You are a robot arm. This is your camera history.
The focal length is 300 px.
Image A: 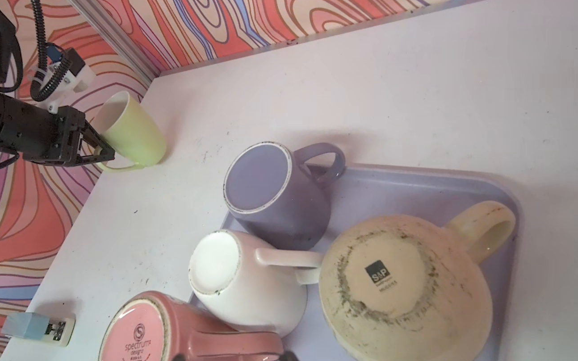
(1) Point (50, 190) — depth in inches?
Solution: approximately 22.2 inches
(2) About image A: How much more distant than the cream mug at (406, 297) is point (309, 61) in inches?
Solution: approximately 11.6 inches
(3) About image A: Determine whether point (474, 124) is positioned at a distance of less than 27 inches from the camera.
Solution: yes
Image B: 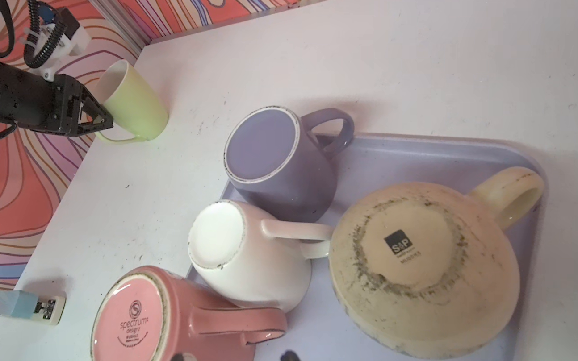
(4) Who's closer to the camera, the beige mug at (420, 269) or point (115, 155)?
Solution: the beige mug at (420, 269)
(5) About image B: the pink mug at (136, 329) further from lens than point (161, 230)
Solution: no
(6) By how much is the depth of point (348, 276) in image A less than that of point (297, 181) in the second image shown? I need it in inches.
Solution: 2.2 inches
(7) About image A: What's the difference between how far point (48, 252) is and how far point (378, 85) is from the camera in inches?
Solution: approximately 6.6 inches
